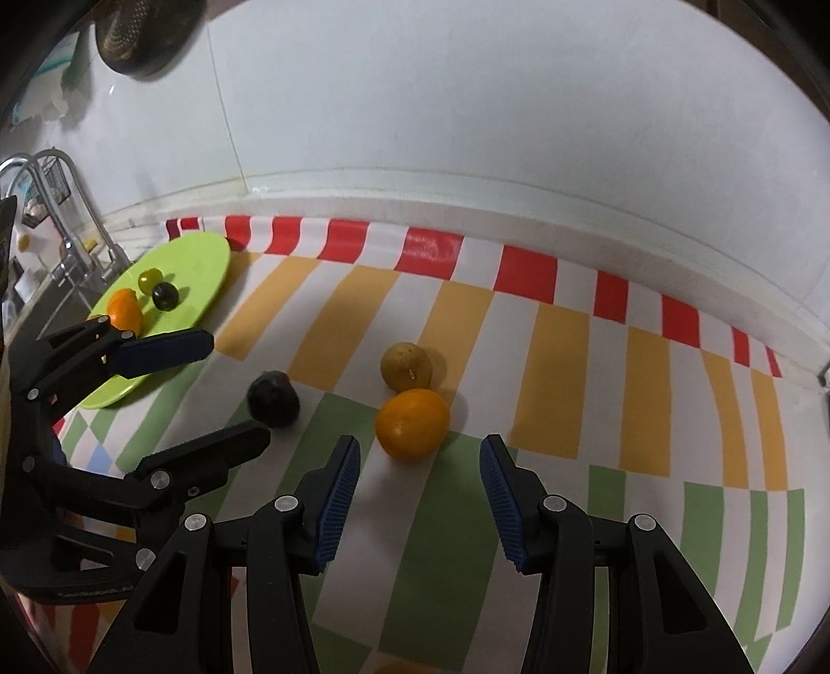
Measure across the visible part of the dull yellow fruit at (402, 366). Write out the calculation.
Real size: about 2.6 cm
Opposite edges: (381, 370), (431, 362)
Size in the image = sqrt((431 - 381)^2 + (370 - 362)^2) = 51 px
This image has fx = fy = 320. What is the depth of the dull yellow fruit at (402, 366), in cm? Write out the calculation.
Distance = focal length * real size / size in the image = 320 * 2.6 / 51 = 16.3 cm
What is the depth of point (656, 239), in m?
0.179
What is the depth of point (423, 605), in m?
0.106
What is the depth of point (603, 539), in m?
0.063
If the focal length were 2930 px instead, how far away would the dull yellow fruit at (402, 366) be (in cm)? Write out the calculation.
Distance = focal length * real size / size in the image = 2930 * 2.6 / 51 = 149.4 cm
